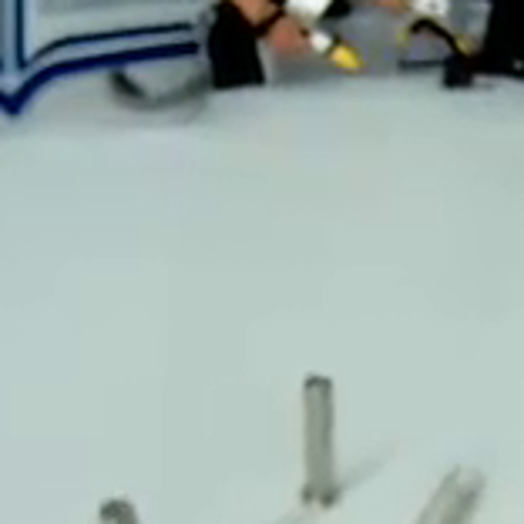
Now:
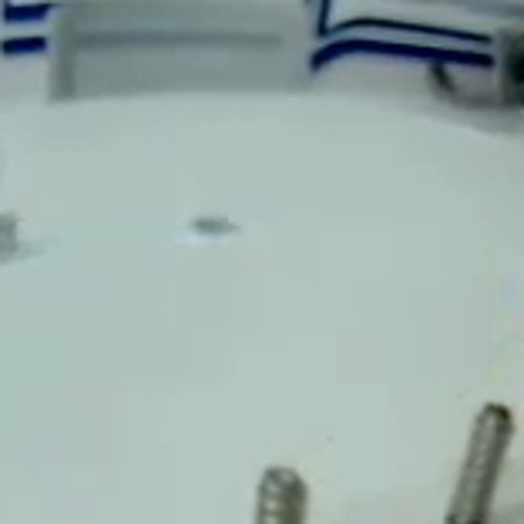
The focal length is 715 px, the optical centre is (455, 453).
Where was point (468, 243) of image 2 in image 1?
[146, 268]
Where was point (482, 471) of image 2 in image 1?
out of view
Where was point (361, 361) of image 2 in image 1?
[26, 460]
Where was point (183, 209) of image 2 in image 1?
out of view
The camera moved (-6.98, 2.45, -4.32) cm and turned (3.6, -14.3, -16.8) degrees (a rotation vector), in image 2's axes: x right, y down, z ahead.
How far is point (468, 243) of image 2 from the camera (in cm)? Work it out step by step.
Match in image 1: (146, 268)
Lens distortion: too large to triangulate
Depth by eye: about 56.7 cm
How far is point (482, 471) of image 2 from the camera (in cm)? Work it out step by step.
Match in image 1: out of view, so can't triangulate
Depth by eye: about 27.0 cm
